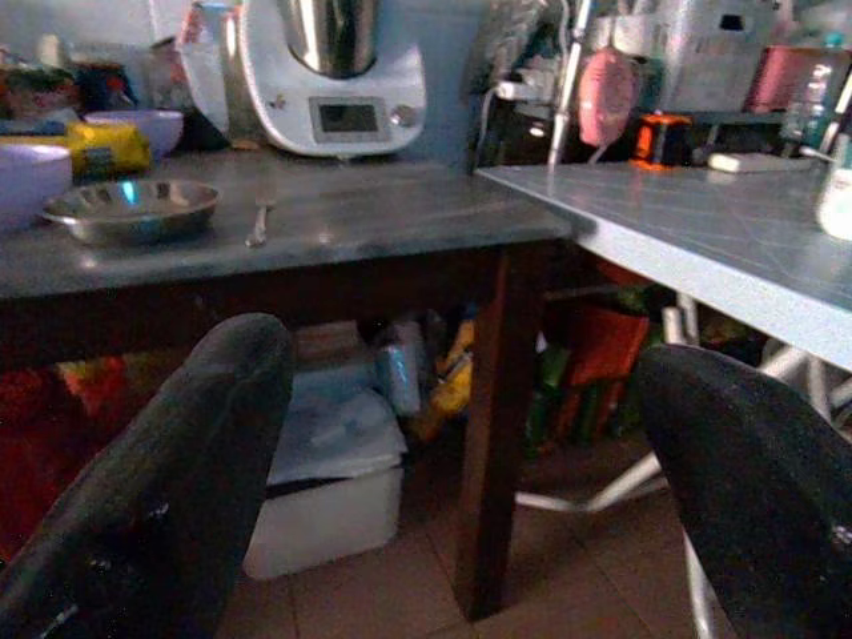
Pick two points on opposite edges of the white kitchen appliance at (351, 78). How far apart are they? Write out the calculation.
Real size ≈ 28.5 cm
Edges: (245, 78), (424, 78)
Size in pixels = 424 - 245 = 179 px
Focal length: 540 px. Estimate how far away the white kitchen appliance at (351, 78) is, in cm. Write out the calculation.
Depth = focal length × real size / size in pixels = 540 × 28.5 / 179 = 86.0 cm
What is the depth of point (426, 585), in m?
0.987
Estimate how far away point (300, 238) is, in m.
0.531
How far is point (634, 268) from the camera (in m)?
0.576
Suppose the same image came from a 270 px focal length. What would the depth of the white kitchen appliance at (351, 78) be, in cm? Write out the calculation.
Depth = focal length × real size / size in pixels = 270 × 28.5 / 179 = 43.0 cm
